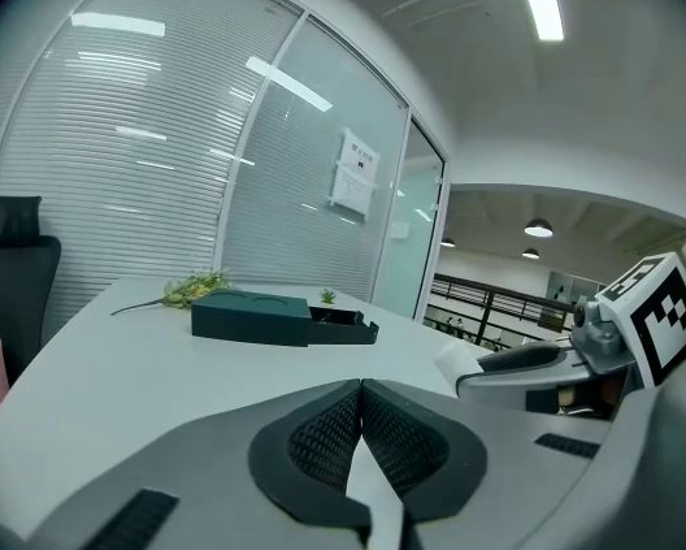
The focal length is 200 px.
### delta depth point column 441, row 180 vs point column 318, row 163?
112.9cm

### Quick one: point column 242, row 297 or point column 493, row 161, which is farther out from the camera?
point column 493, row 161

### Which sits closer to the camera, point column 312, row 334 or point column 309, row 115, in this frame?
point column 312, row 334

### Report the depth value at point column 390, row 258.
175.4cm

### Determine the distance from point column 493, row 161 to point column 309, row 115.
233.7cm

